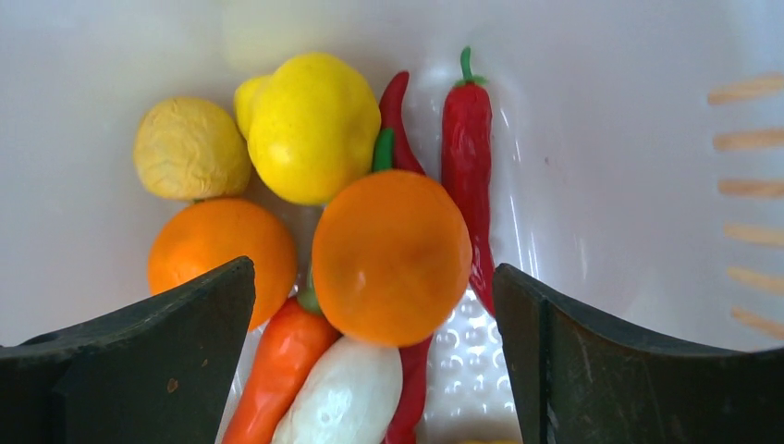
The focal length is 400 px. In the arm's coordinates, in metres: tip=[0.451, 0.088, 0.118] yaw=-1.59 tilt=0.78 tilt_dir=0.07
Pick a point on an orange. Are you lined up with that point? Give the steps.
Orange: at (390, 240)
Spot straight below the gripper: (378, 257)
Offset right in the picture ≈ 0.005 m
Offset up in the picture ≈ 0.007 m
Picture right, in the arm's axes = (cos(yaw), sin(yaw)) = (cos(-1.59), sin(-1.59)) = (-0.019, -1.000)
Picture up, in the arm's axes = (-sin(yaw), cos(yaw)) = (1.000, -0.019)
Move = offset right × picture right + offset up × picture up = 0.005 × (-0.019, -1.000) + 0.007 × (1.000, -0.019) = (0.007, -0.005) m
Target = tip + move = (0.451, 0.088) + (0.007, -0.005) = (0.458, 0.083) m
Length of the move = √(0.007² + (-0.005)²) = 0.009 m
Lined up (within 0.02 m)? 0.009 < 0.02, so yes
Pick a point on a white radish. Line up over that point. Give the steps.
White radish: at (341, 411)
Spot straight below the gripper: (378, 257)
Offset right in the picture ≈ -0.022 m
Offset up in the picture ≈ -0.084 m
Picture right, in the arm's axes = (cos(yaw), sin(yaw)) = (cos(-1.59), sin(-1.59)) = (-0.019, -1.000)
Picture up, in the arm's axes = (-sin(yaw), cos(yaw)) = (1.000, -0.019)
Move = offset right × picture right + offset up × picture up = -0.022 × (-0.019, -1.000) + (-0.084) × (1.000, -0.019) = (-0.084, 0.024) m
Target = tip + move = (0.451, 0.088) + (-0.084, 0.024) = (0.367, 0.112) m
Length of the move = √((-0.084)² + 0.024²) = 0.087 m
Lined up before the move (within 0.02 m)? 0.087 ≥ 0.02, so no
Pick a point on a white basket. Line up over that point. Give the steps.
White basket: at (630, 221)
Spot straight below the gripper: (378, 257)
Offset right in the picture ≈ 0.135 m
Offset up in the picture ≈ 0.008 m
Picture right, in the arm's axes = (cos(yaw), sin(yaw)) = (cos(-1.59), sin(-1.59)) = (-0.019, -1.000)
Picture up, in the arm's axes = (-sin(yaw), cos(yaw)) = (1.000, -0.019)
Move = offset right × picture right + offset up × picture up = 0.135 × (-0.019, -1.000) + 0.008 × (1.000, -0.019) = (0.005, -0.135) m
Target = tip + move = (0.451, 0.088) + (0.005, -0.135) = (0.456, -0.047) m
Length of the move = √(0.005² + (-0.135)²) = 0.135 m
Lined up before the move (within 0.02 m)? 0.135 ≥ 0.02, so no
